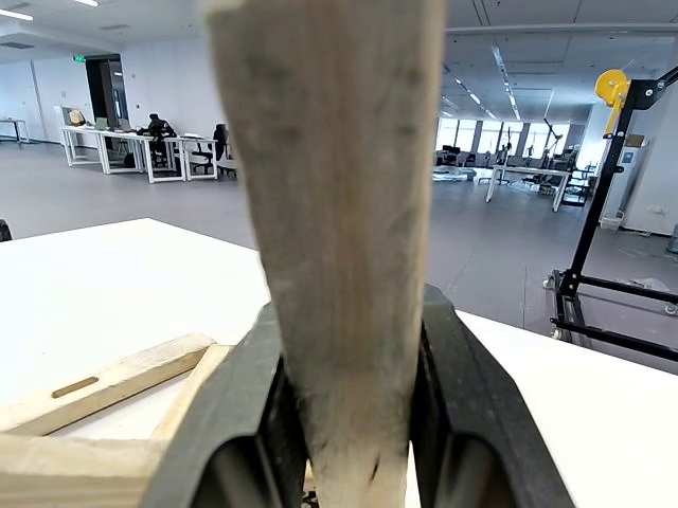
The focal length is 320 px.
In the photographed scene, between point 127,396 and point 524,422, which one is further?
point 127,396

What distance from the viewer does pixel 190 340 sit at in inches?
13.48

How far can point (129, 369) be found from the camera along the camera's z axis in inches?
11.44

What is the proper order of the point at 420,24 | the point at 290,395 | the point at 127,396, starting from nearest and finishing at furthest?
the point at 420,24 → the point at 290,395 → the point at 127,396

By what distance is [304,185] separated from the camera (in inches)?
1.82

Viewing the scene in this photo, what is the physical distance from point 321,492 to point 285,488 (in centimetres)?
1.9

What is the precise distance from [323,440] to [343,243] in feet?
0.139

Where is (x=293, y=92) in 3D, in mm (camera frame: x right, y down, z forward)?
(-7, -22, 40)

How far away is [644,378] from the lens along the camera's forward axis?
0.355m

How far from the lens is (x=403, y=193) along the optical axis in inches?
1.88

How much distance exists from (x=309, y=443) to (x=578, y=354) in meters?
0.440

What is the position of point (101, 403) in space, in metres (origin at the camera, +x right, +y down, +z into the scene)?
(-0.204, 0.111, 0.267)

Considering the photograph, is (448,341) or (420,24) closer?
(420,24)

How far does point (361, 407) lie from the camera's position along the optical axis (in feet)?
0.200

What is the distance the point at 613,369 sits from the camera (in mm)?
368

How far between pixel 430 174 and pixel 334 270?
0.069 ft

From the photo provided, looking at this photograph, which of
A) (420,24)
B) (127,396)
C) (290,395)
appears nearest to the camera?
(420,24)

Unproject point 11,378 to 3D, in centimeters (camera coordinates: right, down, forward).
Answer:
(-31.9, 10.3, 29.9)

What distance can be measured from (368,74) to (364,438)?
2.52 inches

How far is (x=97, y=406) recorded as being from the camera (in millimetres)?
266

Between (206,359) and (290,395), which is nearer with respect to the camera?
(290,395)

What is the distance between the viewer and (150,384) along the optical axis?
0.294m

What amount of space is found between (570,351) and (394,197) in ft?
1.481
